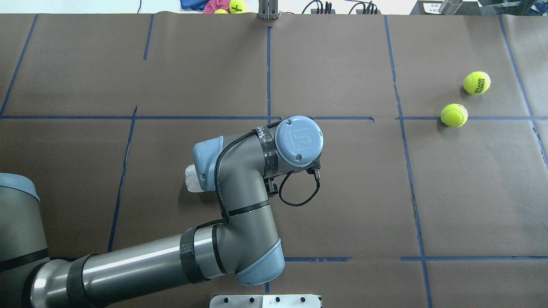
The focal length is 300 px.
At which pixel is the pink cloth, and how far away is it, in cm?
(212, 5), 115.8 cm
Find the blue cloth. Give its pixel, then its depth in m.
(198, 5), 1.171 m
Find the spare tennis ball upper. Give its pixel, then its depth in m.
(235, 6), 1.122 m
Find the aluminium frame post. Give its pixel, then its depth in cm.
(267, 9), 99.0 cm
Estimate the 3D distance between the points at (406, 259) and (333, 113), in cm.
44.7
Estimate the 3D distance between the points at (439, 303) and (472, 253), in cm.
15.6
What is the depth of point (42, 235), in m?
0.491
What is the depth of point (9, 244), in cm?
43.7
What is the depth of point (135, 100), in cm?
91.5
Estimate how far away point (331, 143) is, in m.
0.868
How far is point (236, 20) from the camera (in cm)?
102.7
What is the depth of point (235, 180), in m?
0.428
